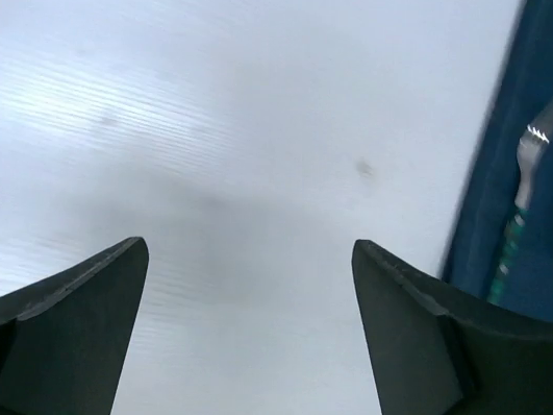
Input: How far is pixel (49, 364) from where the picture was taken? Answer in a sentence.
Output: The distance between the lens and pixel (49, 364) is 0.083m.
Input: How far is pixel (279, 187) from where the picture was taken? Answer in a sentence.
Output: The distance between the lens and pixel (279, 187) is 0.300m.
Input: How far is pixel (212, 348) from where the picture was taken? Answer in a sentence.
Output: The distance between the lens and pixel (212, 348) is 0.300m.
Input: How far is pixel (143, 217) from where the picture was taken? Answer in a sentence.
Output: The distance between the lens and pixel (143, 217) is 0.272m.
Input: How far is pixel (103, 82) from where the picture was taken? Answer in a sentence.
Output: The distance between the lens and pixel (103, 82) is 0.253m.
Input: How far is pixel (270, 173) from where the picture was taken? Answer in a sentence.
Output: The distance between the lens and pixel (270, 173) is 0.296m.
